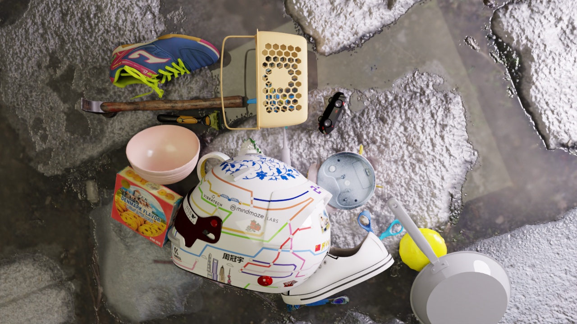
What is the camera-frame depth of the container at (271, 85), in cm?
80.8
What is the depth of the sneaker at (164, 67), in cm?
87.2
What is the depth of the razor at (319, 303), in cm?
90.9
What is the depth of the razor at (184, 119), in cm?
90.2
